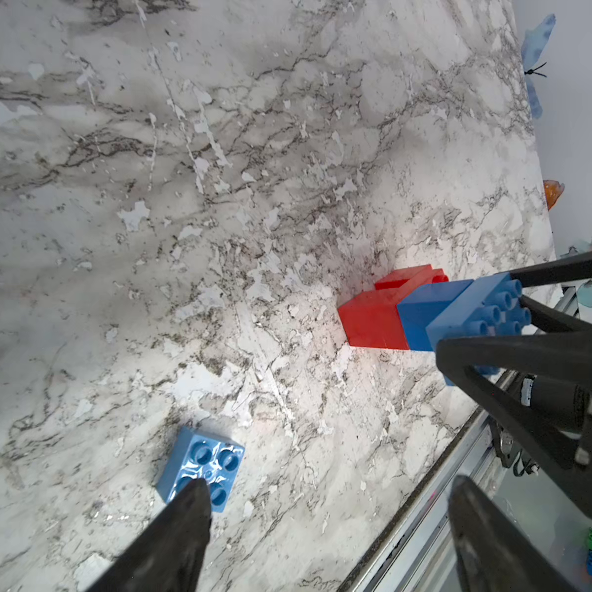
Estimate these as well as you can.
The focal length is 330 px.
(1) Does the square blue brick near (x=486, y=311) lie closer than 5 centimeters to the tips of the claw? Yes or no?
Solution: no
